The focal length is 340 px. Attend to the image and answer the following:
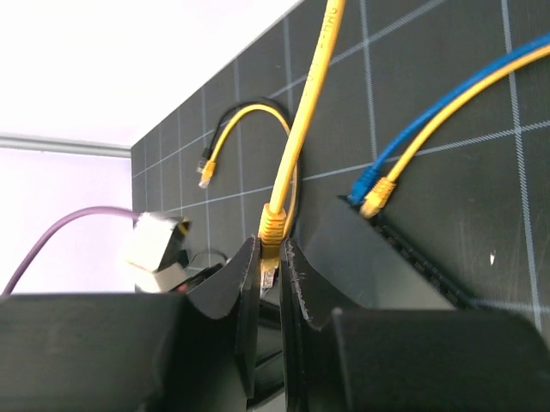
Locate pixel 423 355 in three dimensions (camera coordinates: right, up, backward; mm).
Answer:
(13, -14, -30)

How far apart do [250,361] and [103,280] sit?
891 millimetres

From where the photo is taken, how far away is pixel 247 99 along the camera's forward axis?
1.430ft

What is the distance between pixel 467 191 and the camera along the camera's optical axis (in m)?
0.228

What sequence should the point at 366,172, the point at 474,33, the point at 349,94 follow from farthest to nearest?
1. the point at 349,94
2. the point at 366,172
3. the point at 474,33

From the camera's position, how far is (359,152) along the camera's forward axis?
300 millimetres

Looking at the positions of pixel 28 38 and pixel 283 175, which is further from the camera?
pixel 28 38

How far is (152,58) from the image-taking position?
1.609 feet

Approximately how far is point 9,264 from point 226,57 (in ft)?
2.237

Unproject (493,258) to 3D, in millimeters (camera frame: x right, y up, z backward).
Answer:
(141, -34, -216)

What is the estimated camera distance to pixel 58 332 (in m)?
0.031

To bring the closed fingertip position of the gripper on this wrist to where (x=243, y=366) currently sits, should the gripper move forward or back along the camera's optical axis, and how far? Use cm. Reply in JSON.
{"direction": "back", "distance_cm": 7.5}

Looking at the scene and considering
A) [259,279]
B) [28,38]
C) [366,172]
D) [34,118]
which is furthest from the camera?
[34,118]

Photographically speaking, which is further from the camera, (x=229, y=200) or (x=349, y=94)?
(x=229, y=200)

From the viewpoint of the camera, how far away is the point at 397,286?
0.242m

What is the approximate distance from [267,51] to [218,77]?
0.124 m

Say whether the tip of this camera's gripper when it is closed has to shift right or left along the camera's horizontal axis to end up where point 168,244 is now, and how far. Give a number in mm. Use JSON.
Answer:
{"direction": "left", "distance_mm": 79}

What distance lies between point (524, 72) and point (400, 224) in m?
0.127

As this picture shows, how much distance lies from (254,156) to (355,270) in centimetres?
21.6

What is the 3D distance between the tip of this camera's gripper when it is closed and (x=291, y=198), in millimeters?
220

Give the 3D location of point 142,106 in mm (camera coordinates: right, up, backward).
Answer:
(-262, 195, -655)

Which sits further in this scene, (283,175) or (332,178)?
(332,178)

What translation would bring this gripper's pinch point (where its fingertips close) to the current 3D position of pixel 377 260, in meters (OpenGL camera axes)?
(0.080, -0.024, -0.105)

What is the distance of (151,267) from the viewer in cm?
25.1

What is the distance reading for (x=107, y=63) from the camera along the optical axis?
49.8cm

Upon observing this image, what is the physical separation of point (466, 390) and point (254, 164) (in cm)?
40.9

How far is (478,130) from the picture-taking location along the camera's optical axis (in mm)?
223
